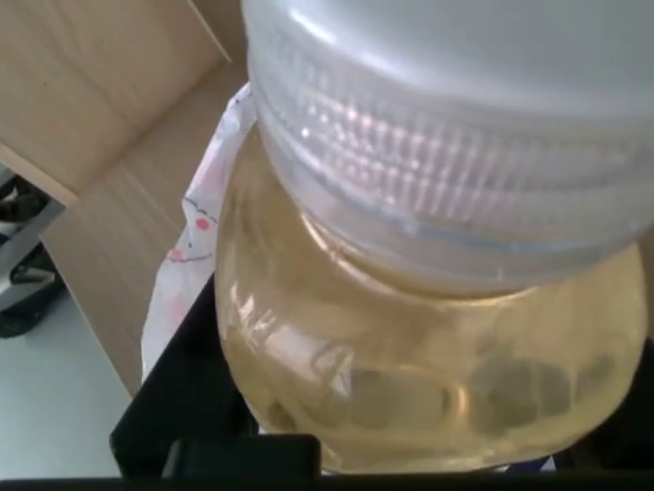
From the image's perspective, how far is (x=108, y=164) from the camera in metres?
0.613

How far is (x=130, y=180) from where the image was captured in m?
0.562

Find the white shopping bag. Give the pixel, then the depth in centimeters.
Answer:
[191,259], 35.4 centimeters

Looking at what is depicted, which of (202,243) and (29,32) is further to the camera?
(29,32)

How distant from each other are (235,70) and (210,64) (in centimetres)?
3.3

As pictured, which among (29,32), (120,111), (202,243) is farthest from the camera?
(120,111)

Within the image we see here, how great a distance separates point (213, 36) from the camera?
1.876ft

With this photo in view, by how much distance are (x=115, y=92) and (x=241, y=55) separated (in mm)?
166

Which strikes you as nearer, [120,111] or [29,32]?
[29,32]

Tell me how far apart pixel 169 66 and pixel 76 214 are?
221 millimetres

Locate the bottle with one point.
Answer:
(429,341)

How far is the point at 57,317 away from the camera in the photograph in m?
1.426

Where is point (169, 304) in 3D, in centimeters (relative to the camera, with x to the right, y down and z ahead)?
(-11.1, 4.2, 32.1)

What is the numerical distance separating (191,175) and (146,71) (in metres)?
0.160

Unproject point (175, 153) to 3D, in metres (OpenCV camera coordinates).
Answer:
(-0.186, -0.114, 0.557)

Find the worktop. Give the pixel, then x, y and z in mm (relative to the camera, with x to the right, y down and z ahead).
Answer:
(116, 246), at (-234, 1, 507)

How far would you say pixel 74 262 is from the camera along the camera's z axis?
0.518 m

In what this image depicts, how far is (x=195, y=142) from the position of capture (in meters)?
0.555

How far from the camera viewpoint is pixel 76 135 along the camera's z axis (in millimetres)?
568

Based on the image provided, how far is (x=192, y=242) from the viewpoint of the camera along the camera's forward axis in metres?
0.360
